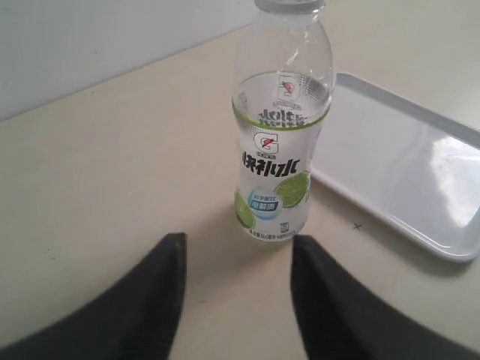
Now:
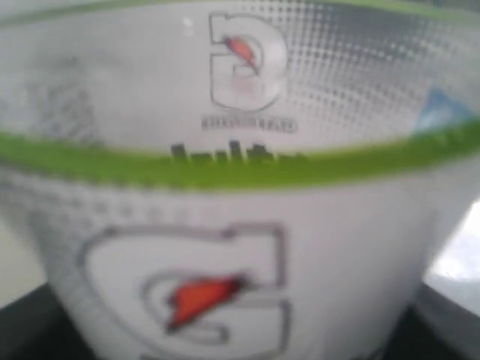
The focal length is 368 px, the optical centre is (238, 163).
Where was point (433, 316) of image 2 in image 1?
on the gripper
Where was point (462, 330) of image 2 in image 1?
on the gripper
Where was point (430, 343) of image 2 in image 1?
on the gripper
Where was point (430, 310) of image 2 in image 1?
on the gripper
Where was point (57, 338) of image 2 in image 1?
on the gripper
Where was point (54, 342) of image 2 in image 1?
on the gripper
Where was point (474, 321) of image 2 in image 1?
on the gripper
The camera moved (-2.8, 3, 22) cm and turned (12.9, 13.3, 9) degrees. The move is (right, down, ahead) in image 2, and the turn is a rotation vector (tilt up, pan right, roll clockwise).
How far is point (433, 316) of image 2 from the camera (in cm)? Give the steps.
In image 1: it moves with the camera, so can't triangulate
Estimated depth ≈ 7.9 cm
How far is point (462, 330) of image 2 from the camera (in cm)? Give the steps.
In image 1: it moves with the camera, so can't triangulate
Estimated depth ≈ 7.0 cm
